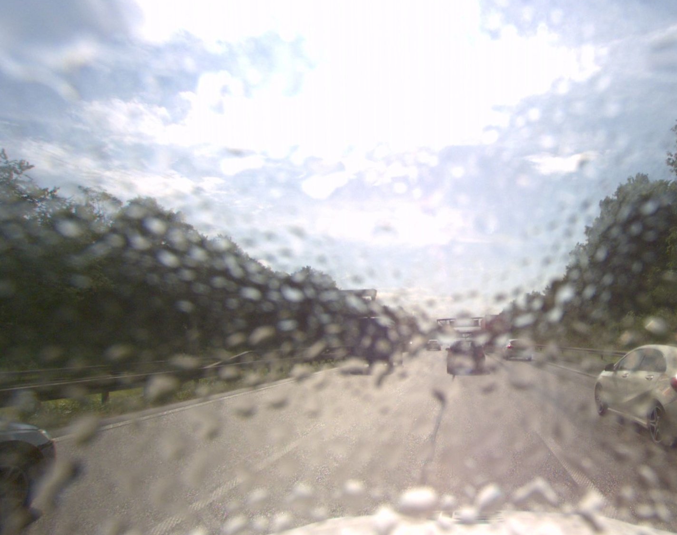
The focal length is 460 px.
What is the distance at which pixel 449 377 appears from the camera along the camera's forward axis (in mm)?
17445

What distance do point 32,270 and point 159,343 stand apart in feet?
46.6

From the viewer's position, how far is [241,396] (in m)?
13.6

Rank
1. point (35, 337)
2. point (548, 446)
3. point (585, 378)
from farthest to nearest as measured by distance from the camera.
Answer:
point (35, 337) → point (585, 378) → point (548, 446)

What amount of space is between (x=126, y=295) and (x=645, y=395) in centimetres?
5925

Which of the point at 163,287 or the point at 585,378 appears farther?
the point at 163,287

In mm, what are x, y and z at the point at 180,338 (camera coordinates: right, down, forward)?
(-18151, 8841, 62118)

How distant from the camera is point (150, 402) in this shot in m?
12.1

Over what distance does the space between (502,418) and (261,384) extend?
428 inches

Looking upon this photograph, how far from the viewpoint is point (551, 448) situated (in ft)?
18.3

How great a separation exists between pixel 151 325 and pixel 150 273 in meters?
6.20

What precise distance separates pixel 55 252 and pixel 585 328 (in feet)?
167

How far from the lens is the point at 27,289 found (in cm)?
4052

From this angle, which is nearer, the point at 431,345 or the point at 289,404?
the point at 289,404

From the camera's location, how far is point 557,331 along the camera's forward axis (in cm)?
6018

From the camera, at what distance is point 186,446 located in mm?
7285

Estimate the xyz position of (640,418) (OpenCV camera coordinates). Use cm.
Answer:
(447, 218, 584)

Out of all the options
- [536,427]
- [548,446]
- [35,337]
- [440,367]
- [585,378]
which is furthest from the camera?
[35,337]

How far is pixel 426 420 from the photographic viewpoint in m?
8.18

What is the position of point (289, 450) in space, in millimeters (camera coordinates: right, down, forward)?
(-640, 2472, 6417)

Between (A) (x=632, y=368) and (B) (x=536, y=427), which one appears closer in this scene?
(A) (x=632, y=368)

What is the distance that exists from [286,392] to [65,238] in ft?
122

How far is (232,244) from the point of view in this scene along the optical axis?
3240 inches
